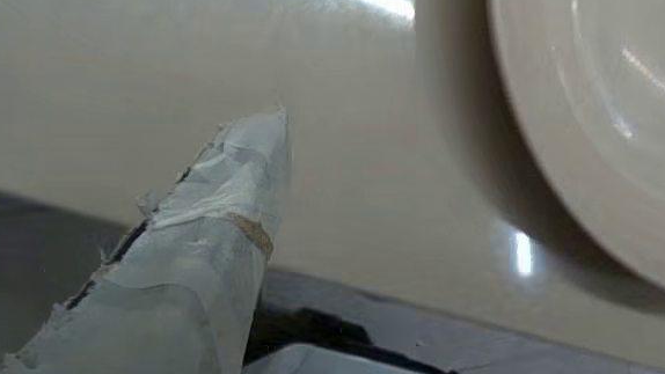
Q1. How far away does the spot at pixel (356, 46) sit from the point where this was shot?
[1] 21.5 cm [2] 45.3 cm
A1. [1]

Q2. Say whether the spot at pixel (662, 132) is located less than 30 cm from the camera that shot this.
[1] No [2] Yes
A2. [2]

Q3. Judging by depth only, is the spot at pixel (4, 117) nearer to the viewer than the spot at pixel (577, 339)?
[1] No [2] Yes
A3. [2]

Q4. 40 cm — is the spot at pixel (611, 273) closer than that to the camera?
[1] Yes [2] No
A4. [1]

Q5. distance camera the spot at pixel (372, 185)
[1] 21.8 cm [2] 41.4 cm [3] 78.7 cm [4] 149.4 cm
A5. [1]

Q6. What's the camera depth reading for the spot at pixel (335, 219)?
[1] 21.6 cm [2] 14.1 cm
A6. [1]

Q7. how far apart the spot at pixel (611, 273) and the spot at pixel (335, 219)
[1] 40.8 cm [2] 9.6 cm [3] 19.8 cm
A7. [2]

